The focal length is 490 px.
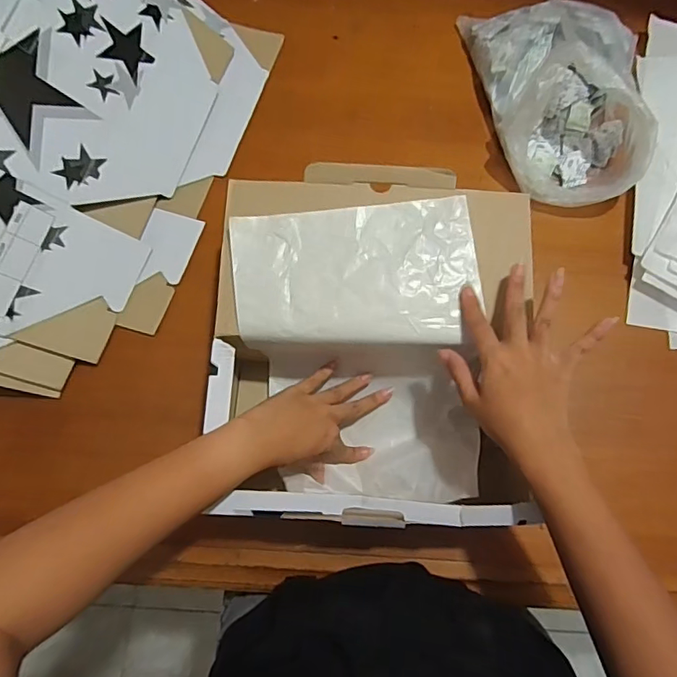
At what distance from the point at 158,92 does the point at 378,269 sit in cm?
34.2

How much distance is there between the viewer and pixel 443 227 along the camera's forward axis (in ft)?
1.415

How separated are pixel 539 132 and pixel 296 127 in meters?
0.291

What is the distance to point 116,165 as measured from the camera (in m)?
0.537

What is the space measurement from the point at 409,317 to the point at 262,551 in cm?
26.3

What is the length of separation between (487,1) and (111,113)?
499mm

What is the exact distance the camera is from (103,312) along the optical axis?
530 mm

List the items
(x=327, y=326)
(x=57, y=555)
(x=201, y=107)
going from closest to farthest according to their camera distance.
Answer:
1. (x=57, y=555)
2. (x=327, y=326)
3. (x=201, y=107)

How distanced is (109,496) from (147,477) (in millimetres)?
25

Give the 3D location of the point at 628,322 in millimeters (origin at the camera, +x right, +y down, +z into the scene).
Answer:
(323, -18, 521)

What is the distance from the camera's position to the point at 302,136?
601mm

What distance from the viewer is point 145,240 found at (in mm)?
555

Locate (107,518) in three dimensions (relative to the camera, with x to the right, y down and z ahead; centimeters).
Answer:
(-14.6, 11.4, 32.2)

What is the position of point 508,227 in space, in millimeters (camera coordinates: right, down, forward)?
(153, -100, 429)

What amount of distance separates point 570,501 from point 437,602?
0.197 meters

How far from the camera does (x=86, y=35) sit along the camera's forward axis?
50.6 centimetres

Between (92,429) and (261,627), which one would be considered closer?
(261,627)

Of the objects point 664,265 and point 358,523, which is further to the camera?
point 664,265

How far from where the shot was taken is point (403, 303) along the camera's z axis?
0.425 m

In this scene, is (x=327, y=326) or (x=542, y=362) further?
(x=327, y=326)

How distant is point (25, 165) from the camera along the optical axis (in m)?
0.483

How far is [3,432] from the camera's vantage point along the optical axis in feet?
1.707

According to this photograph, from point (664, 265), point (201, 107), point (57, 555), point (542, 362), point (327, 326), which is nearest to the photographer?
point (57, 555)
